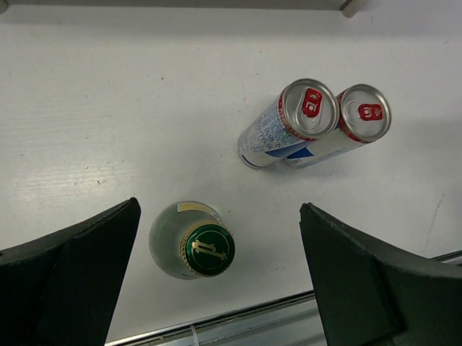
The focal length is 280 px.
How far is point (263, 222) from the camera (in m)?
0.343
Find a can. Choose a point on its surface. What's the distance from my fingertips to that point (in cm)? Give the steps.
Where the fingertips would meet: at (218, 208), depth ≈ 14.9 cm
Can: at (302, 114), depth ≈ 22.8 cm
Forward = object depth − fingertip depth = 22.8 − 14.9 = 7.9 cm
Right of the fingertips ≈ 6.4 cm
Down from the fingertips ≈ -6.6 cm
Total distance = √(forward² + right² + down²) = √(7.9² + 6.4² + (-6.6)²) = 12.1 cm
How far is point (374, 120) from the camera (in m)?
0.244
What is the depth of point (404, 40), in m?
0.449
